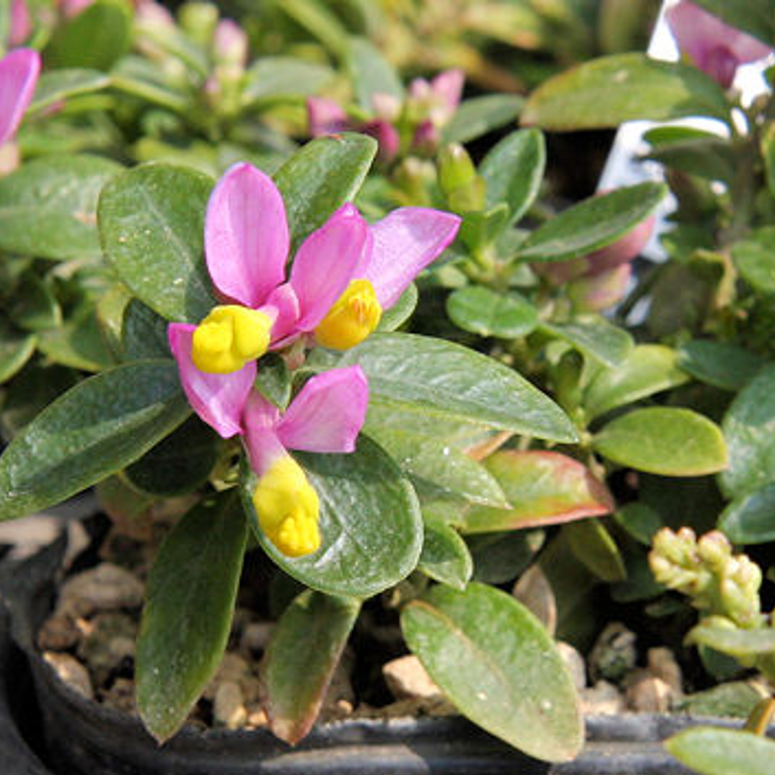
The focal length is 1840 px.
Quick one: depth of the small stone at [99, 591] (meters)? 0.204 m
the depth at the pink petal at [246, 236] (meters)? 0.155 m
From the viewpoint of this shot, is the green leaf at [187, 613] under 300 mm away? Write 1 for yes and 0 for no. 1
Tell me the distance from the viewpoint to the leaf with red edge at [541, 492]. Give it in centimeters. 17.8 cm
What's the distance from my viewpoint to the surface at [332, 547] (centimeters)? 15.5 cm
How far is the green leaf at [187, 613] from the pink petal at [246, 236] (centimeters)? 3.7 cm
